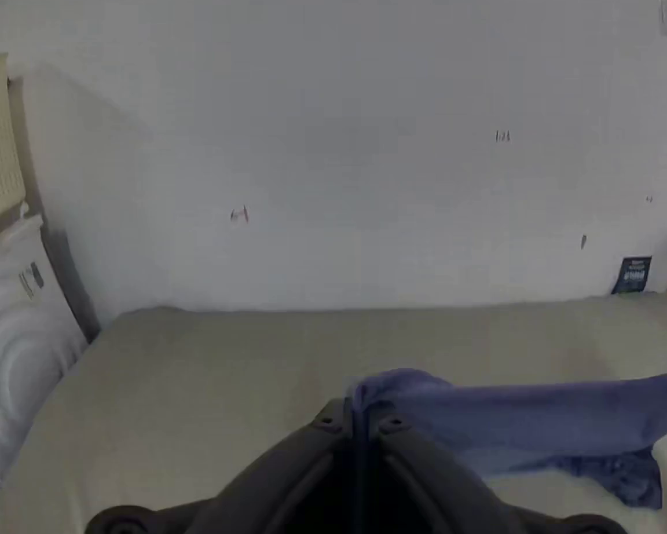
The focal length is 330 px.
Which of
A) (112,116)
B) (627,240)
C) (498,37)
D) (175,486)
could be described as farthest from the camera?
(627,240)

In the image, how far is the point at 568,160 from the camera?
0.693m

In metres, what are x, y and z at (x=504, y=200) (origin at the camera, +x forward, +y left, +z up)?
(0.758, -0.436, 0.174)

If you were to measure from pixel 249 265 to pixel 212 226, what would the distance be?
14.5cm

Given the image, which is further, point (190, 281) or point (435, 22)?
point (190, 281)

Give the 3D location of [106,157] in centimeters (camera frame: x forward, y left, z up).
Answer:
(73.8, 62.9, 29.6)

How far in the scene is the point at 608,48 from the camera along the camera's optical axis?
20.77 inches

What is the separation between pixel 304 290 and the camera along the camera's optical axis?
0.902 m

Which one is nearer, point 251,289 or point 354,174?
point 354,174

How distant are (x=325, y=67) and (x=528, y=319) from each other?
82.6cm

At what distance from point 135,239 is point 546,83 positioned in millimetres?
1179

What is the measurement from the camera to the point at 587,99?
0.608 metres

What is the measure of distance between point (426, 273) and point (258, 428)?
57.4cm

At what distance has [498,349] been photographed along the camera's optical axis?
2.308 feet

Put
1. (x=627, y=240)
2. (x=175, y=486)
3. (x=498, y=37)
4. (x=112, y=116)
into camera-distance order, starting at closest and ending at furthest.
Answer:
(x=175, y=486)
(x=498, y=37)
(x=112, y=116)
(x=627, y=240)

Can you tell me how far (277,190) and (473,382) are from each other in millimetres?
624

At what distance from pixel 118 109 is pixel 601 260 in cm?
148.6

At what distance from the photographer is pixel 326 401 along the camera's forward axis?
1.976 ft

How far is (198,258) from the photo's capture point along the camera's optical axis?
0.869 metres

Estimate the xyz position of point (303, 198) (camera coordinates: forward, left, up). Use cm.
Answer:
(78.2, 7.5, 16.5)

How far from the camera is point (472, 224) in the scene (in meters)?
0.793

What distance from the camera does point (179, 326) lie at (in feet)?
2.750

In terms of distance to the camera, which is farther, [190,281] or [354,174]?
[190,281]
